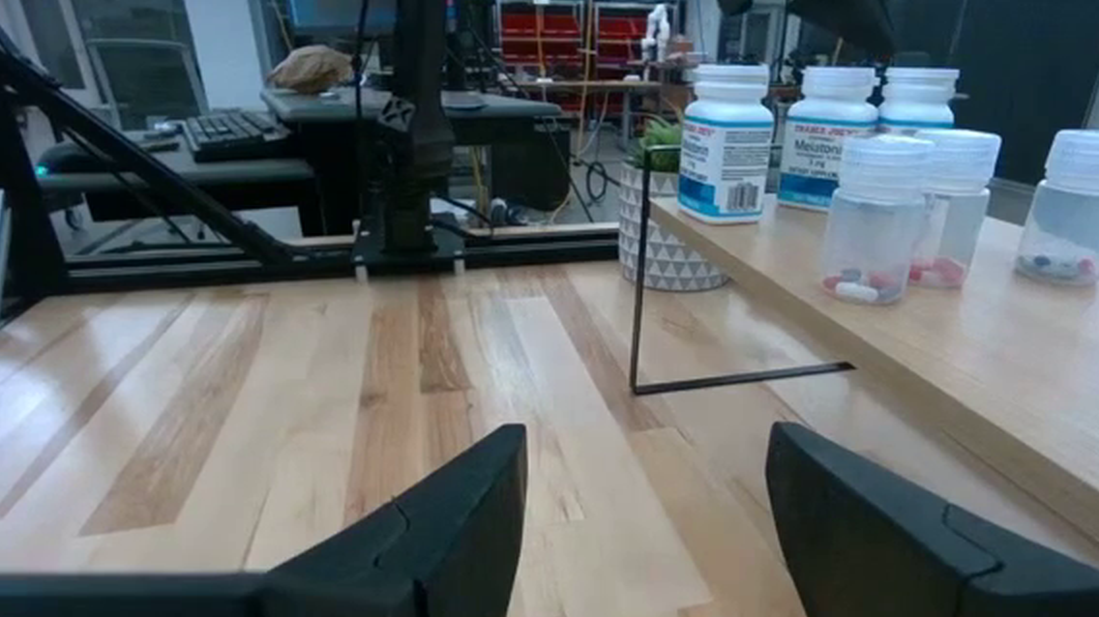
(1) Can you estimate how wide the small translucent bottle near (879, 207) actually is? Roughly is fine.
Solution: 34 millimeters
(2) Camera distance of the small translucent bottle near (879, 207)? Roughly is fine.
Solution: 236 millimeters
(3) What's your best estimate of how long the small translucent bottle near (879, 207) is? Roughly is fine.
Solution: 64 millimeters
